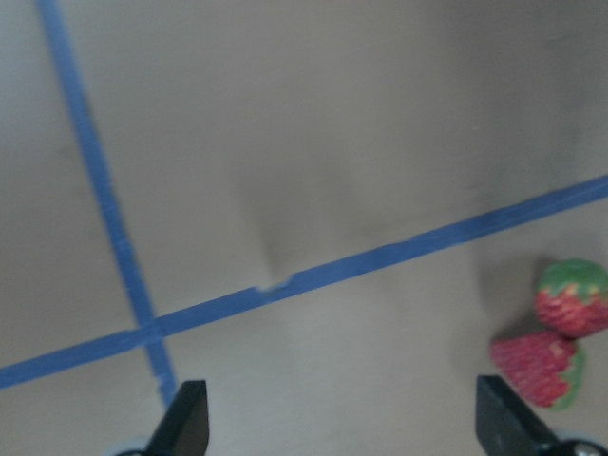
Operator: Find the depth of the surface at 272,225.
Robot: roughly 20.2 cm
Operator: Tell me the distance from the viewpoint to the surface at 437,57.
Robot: roughly 19.4 cm
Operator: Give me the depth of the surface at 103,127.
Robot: roughly 20.0 cm
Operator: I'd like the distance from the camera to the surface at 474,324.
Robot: roughly 20.5 cm
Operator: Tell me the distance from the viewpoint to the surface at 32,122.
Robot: roughly 20.1 cm
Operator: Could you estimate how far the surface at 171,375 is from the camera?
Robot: roughly 20.9 cm
